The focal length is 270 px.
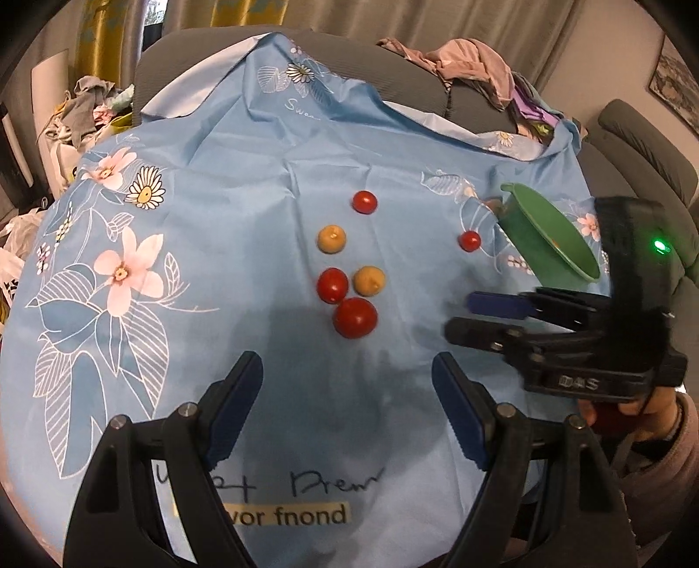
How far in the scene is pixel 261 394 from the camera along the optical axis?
15.5 cm

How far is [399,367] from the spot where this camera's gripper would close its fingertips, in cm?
8.0

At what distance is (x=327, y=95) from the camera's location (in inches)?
17.38

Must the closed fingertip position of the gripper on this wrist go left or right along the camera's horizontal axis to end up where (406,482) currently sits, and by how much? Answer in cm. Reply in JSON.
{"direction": "right", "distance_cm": 3.4}

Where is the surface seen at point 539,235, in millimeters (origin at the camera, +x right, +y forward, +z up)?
(235, 269, 62)

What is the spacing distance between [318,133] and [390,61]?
36.6 centimetres

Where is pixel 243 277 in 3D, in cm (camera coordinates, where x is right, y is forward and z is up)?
(-8.6, 20.5, 0.6)

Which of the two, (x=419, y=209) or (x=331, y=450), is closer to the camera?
(x=331, y=450)

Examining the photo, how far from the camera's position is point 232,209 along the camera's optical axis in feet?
0.765

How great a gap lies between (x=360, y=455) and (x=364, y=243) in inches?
7.86

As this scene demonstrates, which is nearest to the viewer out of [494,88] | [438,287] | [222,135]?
[438,287]

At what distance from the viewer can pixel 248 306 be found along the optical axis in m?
0.191

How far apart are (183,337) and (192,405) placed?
0.366 ft

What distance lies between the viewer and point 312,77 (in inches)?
16.04

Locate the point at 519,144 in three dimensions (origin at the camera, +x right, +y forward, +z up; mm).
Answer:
(488, 578, 405)

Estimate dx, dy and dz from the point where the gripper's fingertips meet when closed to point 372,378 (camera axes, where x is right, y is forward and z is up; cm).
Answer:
(1.6, 5.4, -3.2)

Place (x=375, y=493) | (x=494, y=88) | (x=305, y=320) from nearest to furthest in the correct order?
(x=375, y=493), (x=305, y=320), (x=494, y=88)

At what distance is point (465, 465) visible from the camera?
148 millimetres

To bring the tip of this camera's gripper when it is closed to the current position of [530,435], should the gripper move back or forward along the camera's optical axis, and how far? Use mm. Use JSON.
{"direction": "back", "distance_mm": 75}

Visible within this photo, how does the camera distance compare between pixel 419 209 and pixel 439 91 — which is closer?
pixel 419 209

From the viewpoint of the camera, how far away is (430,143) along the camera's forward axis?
0.557 m

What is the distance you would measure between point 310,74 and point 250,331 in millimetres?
495

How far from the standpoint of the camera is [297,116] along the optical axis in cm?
44.3

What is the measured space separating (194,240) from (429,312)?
0.741 feet

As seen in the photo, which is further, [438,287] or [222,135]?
[222,135]

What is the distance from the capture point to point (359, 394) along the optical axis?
173 millimetres

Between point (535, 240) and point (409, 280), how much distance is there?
185 mm
